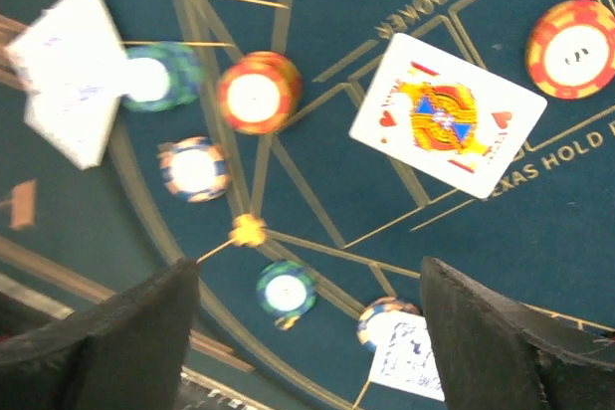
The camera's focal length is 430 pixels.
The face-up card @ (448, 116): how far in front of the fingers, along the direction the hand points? Roughly 12.5cm.
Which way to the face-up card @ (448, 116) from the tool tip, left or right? Right, as far as I can tell.
